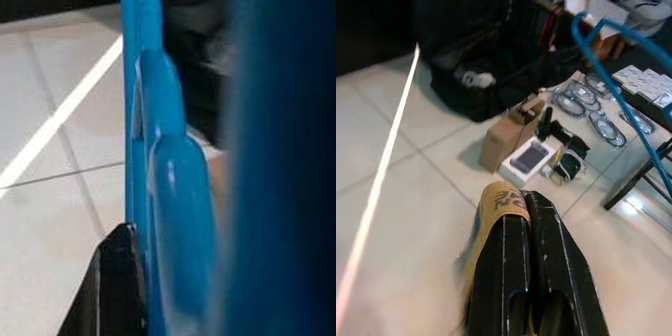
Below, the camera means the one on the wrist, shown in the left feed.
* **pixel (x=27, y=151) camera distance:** 101.1 centimetres
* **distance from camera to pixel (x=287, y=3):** 4.9 centimetres
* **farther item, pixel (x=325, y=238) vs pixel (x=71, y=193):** Pixel (x=71, y=193)
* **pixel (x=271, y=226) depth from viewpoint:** 5.4 centimetres
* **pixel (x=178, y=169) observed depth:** 7.2 centimetres
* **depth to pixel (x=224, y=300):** 6.1 centimetres
